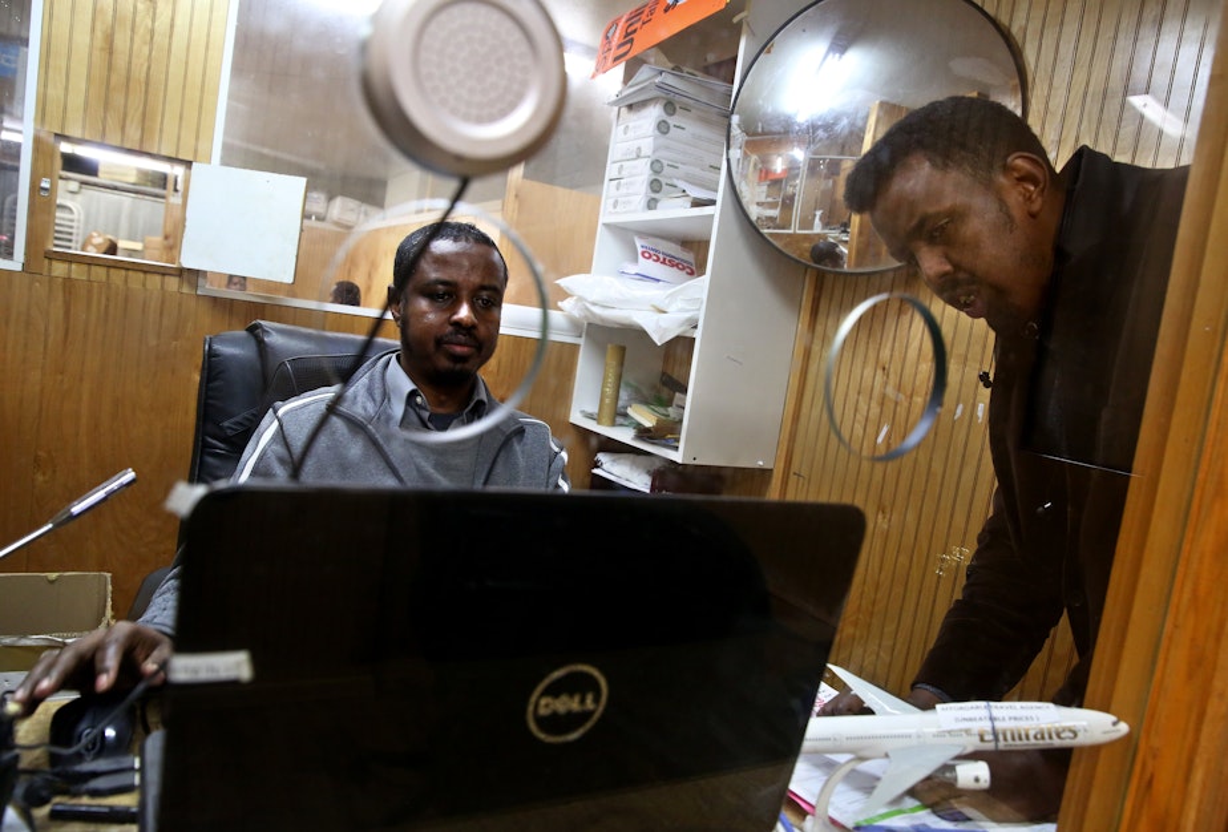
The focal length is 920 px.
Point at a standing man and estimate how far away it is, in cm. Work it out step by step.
Pixel: (1043, 379)
Edges: (1006, 108), (1043, 815)
Size in the image = √((1043 - 1006)² + (815 - 108)²) = 708 px
True size ≈ 84.3 cm
Depth = focal length × true size / size in the image = 920 × 84.3 / 708 = 109.5 cm
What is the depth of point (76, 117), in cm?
94.6
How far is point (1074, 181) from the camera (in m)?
1.113
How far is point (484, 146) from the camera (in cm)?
64.3
